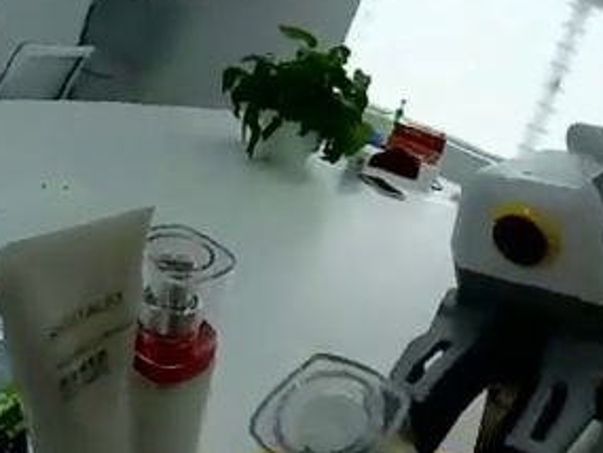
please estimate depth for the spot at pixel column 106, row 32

3104 mm or so.

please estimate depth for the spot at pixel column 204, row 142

1077 mm or so.

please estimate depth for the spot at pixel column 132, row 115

1141 mm or so.

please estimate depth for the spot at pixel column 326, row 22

2487 mm or so.

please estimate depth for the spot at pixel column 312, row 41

1079 mm or so.

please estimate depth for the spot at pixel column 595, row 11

1861 mm or so.

